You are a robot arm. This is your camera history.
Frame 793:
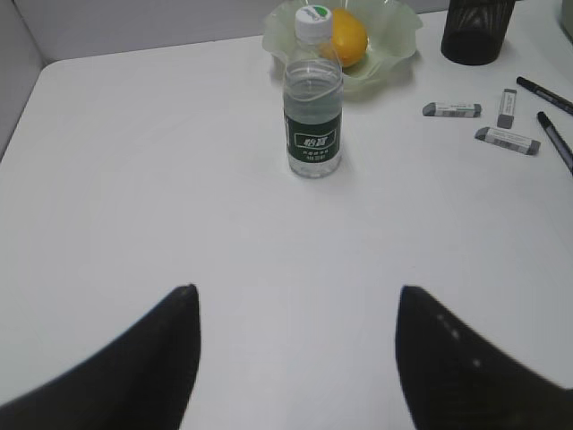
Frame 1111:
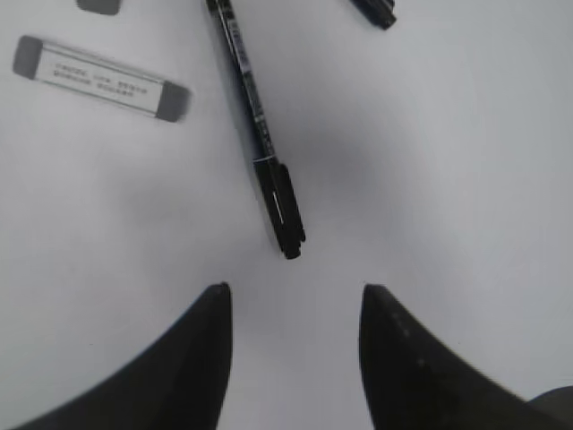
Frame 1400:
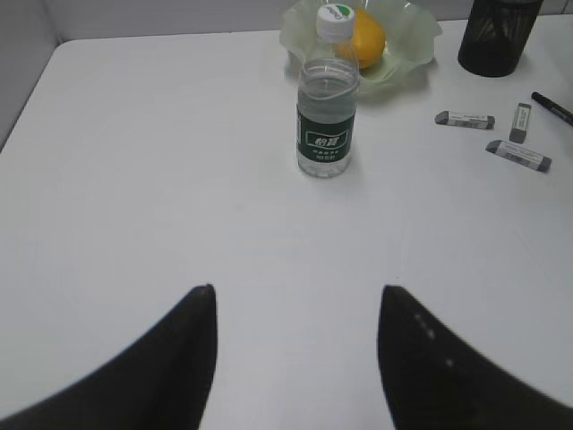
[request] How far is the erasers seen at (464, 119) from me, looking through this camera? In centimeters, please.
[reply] 52.6 centimetres
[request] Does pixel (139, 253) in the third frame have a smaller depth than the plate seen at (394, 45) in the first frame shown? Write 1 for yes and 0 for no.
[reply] 1
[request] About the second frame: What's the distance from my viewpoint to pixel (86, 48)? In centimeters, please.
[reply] 17.5 centimetres
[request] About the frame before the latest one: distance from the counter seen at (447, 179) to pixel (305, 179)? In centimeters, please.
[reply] 7.3 centimetres
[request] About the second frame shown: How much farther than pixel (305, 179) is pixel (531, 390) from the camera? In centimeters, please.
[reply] 6.1 centimetres
